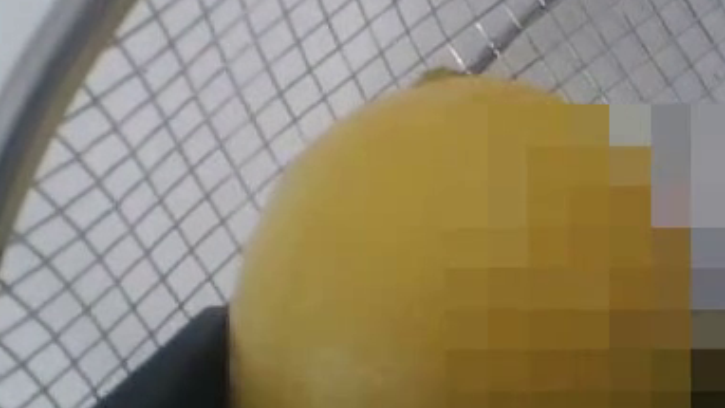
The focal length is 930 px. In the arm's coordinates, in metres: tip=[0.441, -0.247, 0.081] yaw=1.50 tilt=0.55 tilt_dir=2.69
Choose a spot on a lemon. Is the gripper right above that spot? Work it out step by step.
Lemon: at (439, 338)
Where the gripper would land: (466, 372)
Gap right in the image: about -0.010 m
Gap up in the image: about 0.007 m
Image right, in the arm's axes = (cos(yaw), sin(yaw)) = (cos(1.50), sin(1.50)) = (0.071, 0.997)
Image up, in the arm's axes = (-sin(yaw), cos(yaw)) = (-0.997, 0.071)
Move = gap right * image right + gap up * image up = -0.010 * (0.071, 0.997) + 0.007 * (-0.997, 0.071) = (-0.008, -0.009) m
Target = tip + move = (0.441, -0.247) + (-0.008, -0.009) = (0.433, -0.256) m
Distance to move = sqrt((-0.008)^2 + (-0.009)^2) = 0.012 m
Lined up (within 0.02 m)? 0.012 < 0.02, so yes
